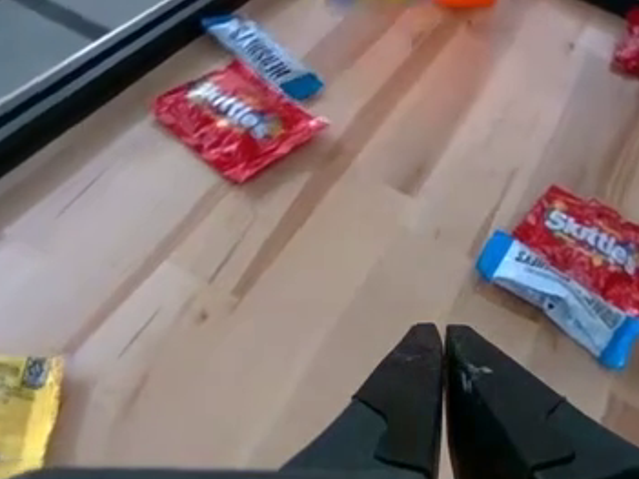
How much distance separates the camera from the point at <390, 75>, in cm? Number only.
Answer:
41.5
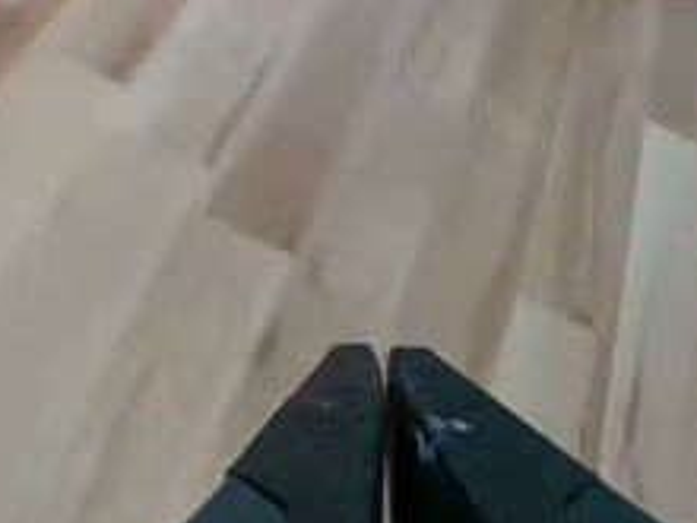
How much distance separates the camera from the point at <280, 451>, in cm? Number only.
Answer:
7.8
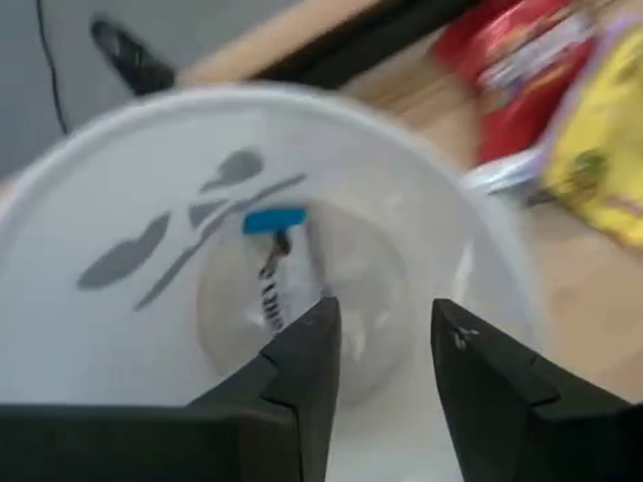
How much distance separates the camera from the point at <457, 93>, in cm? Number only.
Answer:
20.6
